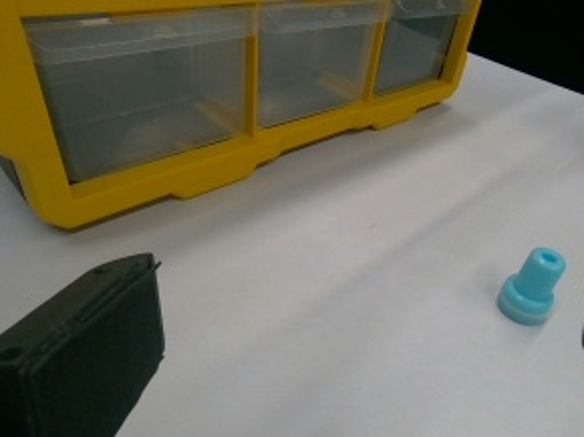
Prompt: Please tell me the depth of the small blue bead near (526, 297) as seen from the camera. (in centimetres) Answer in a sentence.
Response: Looking through the camera, the small blue bead near (526, 297) is about 22.6 centimetres away.

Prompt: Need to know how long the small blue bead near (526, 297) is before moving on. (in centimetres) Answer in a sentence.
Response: Lengthwise, the small blue bead near (526, 297) comes in at around 4.0 centimetres.

